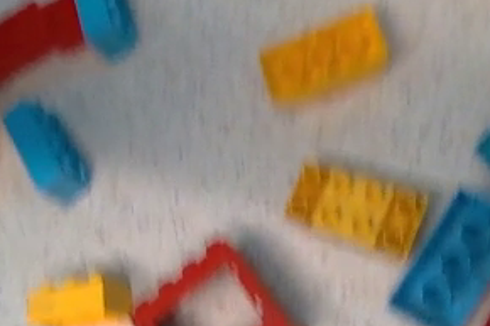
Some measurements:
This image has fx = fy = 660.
Q1. Looking at the scattered legos, how wide is it (cm)? Format: JSON
A1. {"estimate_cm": 3.3}

Q2. Give me a length estimate for the scattered legos. Use cm. Format: JSON
A2. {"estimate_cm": 6.3}

